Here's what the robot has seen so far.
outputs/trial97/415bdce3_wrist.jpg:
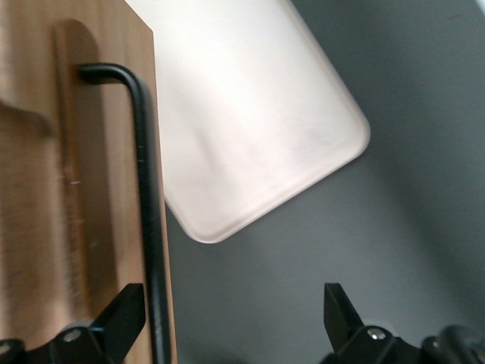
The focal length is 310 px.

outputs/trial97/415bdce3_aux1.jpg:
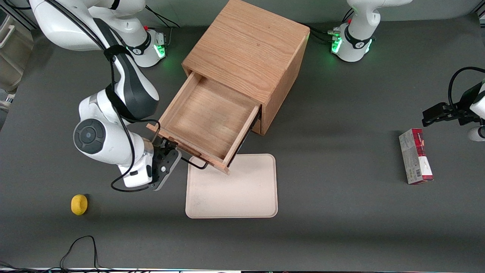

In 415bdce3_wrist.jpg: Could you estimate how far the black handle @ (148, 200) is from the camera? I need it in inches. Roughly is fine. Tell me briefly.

I'd say 6 inches.

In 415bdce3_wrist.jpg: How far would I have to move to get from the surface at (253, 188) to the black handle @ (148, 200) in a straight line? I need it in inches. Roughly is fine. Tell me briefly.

That's roughly 11 inches.

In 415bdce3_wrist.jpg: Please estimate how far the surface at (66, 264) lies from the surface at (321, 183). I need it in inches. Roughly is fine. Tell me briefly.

Looks like 13 inches.

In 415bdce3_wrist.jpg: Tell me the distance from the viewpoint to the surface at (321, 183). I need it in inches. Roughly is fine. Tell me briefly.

Depth: 16 inches.

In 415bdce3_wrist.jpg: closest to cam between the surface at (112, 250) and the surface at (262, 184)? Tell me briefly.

The surface at (112, 250) sits closer.

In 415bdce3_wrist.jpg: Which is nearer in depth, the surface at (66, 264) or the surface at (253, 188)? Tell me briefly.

The surface at (66, 264) is closer.

